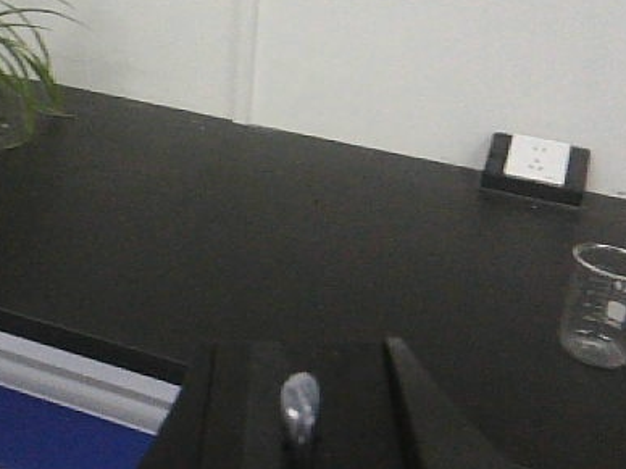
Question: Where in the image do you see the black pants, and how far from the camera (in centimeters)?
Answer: I can't find the black pants in this picture.

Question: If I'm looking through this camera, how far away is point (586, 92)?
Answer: Around 121 centimetres.

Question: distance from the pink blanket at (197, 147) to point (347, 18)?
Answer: I don't see any pink blanket in this image.

